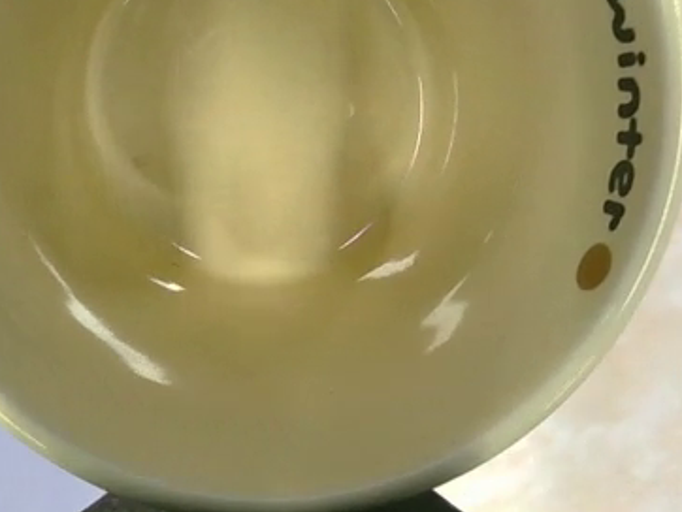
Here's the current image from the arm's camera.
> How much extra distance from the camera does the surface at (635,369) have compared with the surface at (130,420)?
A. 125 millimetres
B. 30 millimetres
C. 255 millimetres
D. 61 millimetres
C
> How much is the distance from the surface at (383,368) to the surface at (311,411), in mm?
13 millimetres
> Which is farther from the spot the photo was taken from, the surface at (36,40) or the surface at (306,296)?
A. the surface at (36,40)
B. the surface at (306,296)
B
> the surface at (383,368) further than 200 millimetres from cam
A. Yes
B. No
B
